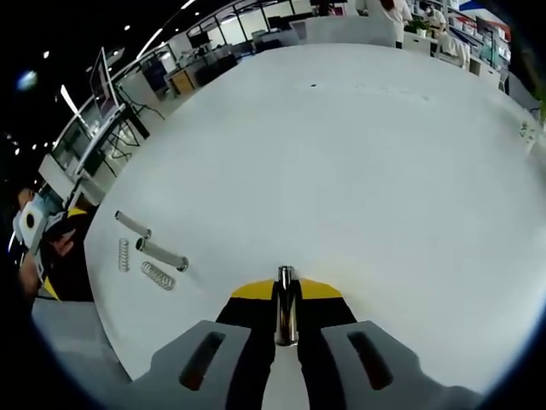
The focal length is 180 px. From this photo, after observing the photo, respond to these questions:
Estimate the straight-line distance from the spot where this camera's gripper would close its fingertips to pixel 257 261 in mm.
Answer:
30

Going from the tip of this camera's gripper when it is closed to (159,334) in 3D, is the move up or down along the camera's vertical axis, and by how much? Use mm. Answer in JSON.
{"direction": "down", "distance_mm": 75}

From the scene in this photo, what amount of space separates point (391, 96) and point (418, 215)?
22.4 cm

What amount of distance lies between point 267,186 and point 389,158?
0.428 ft

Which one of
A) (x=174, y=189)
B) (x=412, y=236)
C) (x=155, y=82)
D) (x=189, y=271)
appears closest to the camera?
(x=412, y=236)

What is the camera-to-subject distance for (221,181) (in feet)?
0.674

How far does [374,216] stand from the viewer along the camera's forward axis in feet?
0.434

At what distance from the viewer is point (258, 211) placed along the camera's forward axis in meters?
0.167

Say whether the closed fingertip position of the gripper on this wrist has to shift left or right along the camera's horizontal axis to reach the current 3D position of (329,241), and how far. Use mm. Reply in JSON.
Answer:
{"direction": "right", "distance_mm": 34}

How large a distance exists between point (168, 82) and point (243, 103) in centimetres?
499.5

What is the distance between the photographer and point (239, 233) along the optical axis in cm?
15.9

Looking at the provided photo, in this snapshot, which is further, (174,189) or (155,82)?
(155,82)

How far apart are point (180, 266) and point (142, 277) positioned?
0.262ft

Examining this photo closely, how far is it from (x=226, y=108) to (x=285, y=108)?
0.485ft

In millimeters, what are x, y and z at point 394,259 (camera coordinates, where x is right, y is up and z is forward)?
(84, -42, 109)

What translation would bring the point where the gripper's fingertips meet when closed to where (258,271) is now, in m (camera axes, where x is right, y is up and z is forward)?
(-0.022, 0.007, 0.009)

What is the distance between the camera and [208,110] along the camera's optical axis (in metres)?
0.367

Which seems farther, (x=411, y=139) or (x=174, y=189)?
(x=174, y=189)

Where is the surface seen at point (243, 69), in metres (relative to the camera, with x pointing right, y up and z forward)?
(-0.141, 0.505, 0.547)

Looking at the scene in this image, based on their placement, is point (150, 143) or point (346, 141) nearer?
point (346, 141)

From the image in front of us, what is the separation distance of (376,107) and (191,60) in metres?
5.433

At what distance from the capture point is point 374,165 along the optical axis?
159 millimetres

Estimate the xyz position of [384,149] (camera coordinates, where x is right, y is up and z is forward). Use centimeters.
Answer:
(11.1, 5.6, 16.6)

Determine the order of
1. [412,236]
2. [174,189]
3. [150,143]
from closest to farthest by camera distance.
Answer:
[412,236] < [174,189] < [150,143]

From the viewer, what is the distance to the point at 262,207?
168 millimetres

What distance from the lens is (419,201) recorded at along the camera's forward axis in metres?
0.125

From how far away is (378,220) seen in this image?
0.129 m
